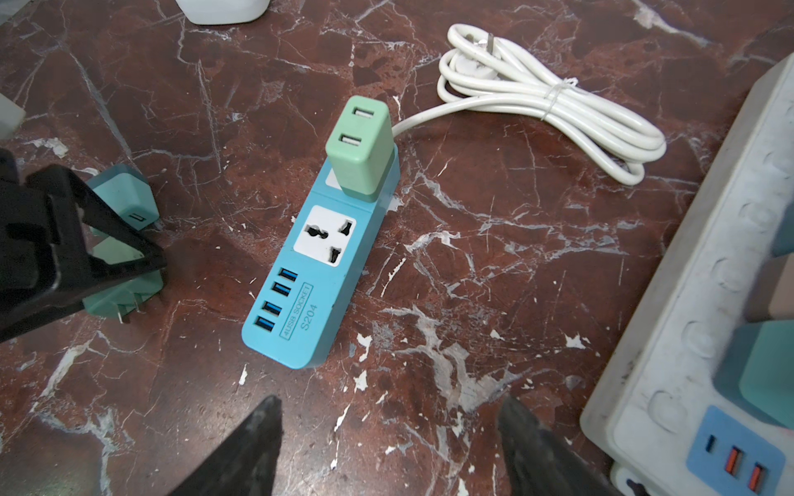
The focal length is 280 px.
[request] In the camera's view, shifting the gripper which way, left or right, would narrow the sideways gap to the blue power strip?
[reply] left
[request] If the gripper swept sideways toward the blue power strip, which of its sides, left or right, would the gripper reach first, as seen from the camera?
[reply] right
